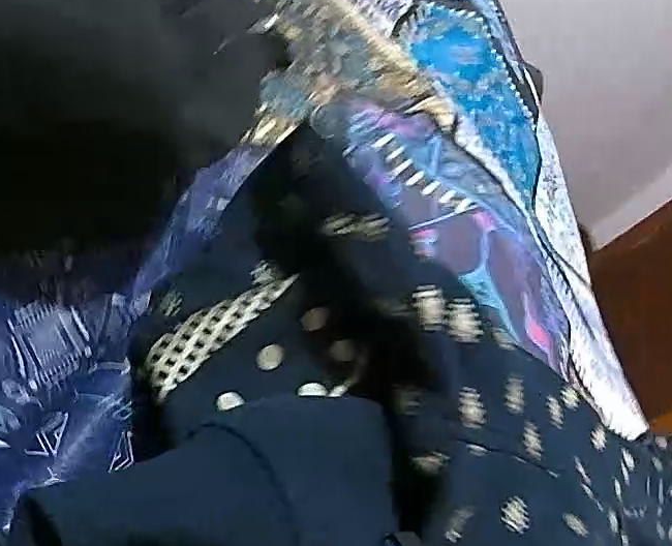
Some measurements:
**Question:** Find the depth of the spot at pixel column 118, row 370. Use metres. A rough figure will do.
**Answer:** Estimated at 0.18m.

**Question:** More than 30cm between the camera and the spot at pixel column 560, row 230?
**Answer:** yes

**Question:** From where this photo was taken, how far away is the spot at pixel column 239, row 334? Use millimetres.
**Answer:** Looks like 181mm.

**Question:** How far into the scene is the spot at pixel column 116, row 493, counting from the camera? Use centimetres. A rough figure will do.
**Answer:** Depth: 13cm.

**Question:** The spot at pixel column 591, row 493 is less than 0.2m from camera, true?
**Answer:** no

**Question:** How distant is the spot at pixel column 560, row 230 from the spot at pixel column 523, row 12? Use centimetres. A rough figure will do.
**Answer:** approx 119cm

